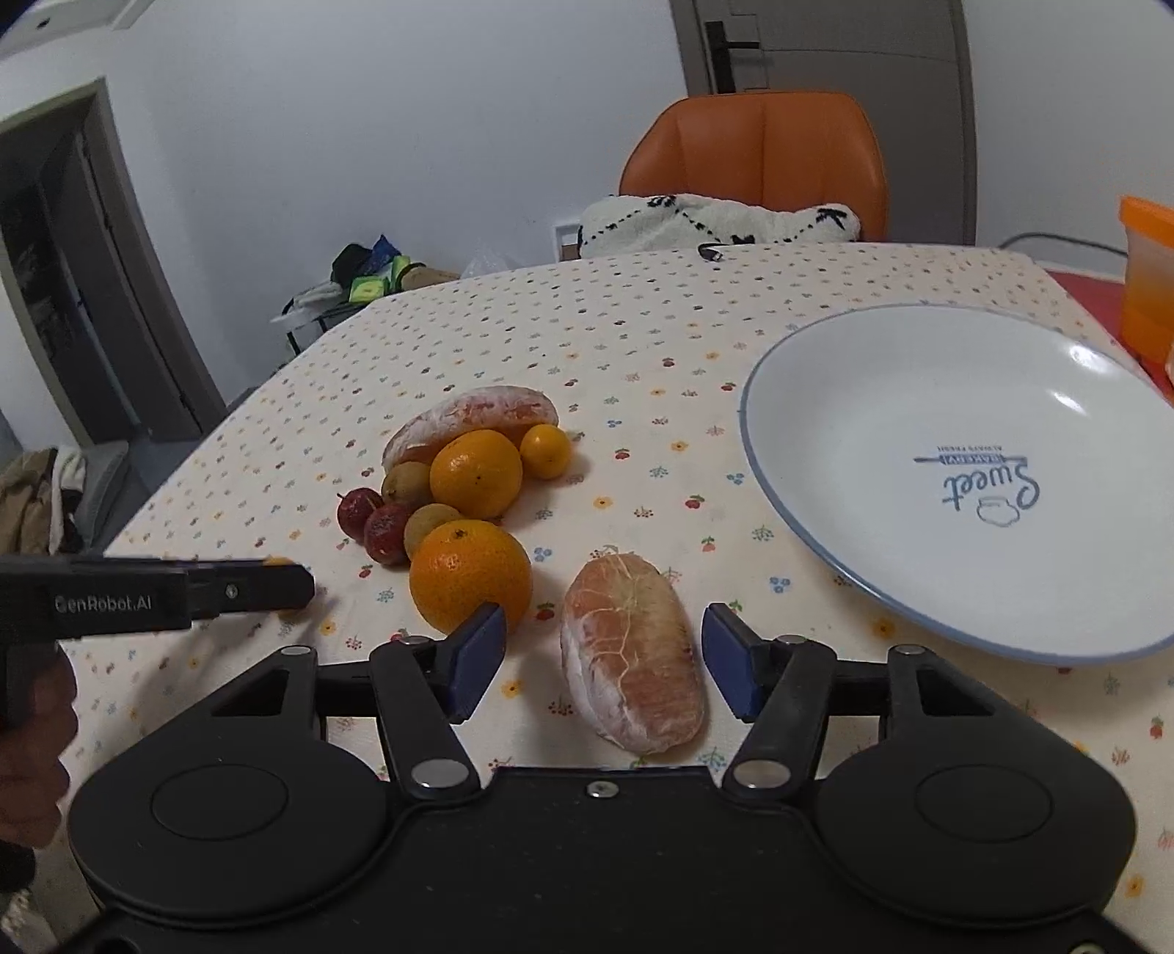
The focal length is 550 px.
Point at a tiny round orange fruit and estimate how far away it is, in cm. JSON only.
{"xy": [467, 564], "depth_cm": 16.4}
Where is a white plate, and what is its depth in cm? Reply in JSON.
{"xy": [980, 468], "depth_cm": 18.7}
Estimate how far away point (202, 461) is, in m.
0.355
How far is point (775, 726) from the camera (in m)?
0.067
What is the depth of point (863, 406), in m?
0.224
